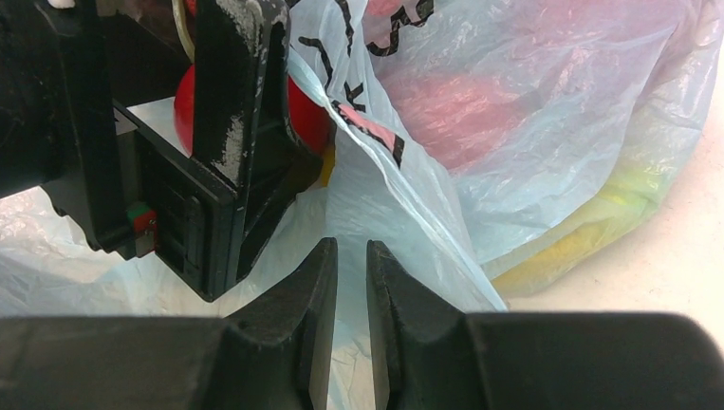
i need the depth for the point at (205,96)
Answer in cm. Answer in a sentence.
Seen from the camera, the point at (205,96) lies at a depth of 10cm.
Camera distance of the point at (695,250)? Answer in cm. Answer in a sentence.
Along the camera's viewing axis, the point at (695,250) is 19cm out.
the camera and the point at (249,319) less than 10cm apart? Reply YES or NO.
YES
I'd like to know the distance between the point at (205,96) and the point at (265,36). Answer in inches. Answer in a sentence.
The actual distance between the point at (205,96) and the point at (265,36) is close to 1in.
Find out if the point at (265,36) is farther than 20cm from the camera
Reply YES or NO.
NO
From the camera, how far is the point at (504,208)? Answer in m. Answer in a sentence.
The point at (504,208) lies at roughly 0.14m from the camera.
